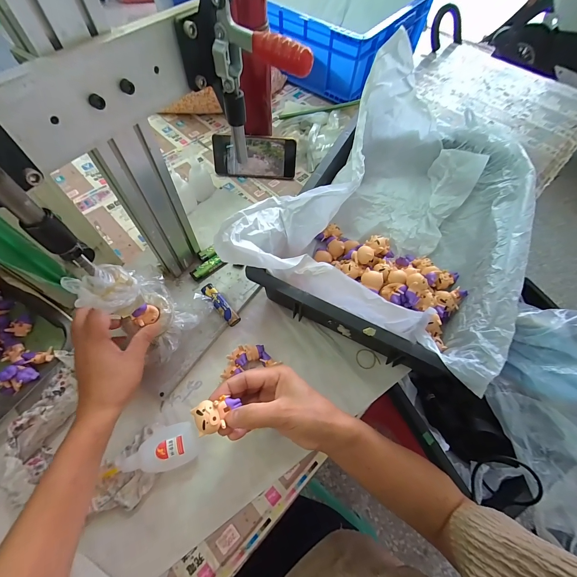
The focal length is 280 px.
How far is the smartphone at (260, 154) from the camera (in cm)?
56.8
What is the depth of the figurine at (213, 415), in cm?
27.5
